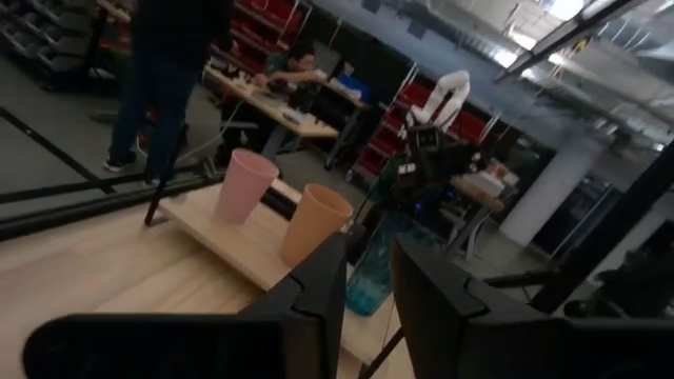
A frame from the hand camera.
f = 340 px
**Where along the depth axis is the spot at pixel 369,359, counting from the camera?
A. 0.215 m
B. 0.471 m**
B. 0.471 m

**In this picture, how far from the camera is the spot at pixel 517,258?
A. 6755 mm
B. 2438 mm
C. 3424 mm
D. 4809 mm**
D. 4809 mm

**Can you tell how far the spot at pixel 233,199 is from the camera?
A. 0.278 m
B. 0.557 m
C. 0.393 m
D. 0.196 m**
B. 0.557 m

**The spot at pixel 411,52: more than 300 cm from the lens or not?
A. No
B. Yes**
B. Yes

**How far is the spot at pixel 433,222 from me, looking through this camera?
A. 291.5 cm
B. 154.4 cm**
A. 291.5 cm

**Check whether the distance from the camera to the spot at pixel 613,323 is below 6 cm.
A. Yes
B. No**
A. Yes

